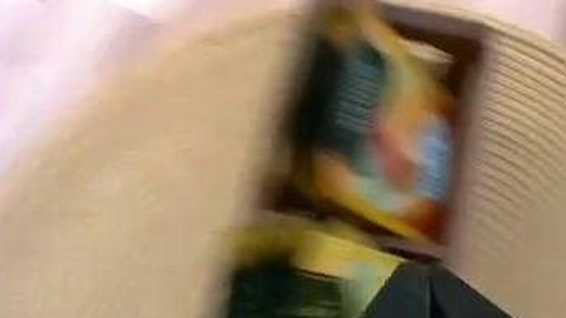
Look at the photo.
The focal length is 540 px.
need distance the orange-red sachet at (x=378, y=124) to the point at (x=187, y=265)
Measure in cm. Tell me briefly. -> I get 10.7 centimetres.
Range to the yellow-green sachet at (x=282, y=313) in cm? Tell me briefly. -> Roughly 14.5 centimetres.
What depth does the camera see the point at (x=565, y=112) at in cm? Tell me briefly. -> That's 23.9 centimetres.
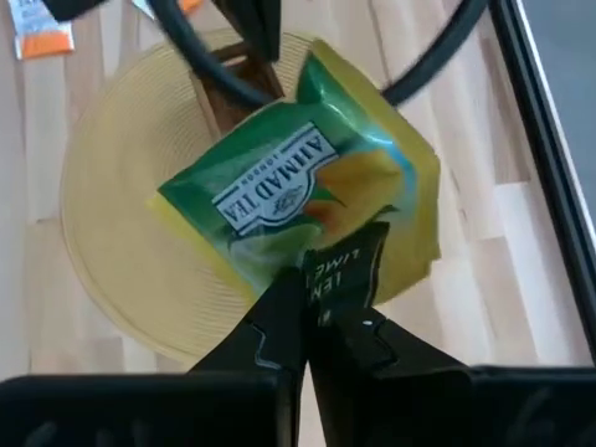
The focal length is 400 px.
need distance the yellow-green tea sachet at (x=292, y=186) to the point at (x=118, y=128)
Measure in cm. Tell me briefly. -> I get 37.0 centimetres.
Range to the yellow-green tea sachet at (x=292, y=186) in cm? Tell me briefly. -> Roughly 11.1 centimetres.
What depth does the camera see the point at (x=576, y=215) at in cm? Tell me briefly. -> That's 42.2 centimetres.
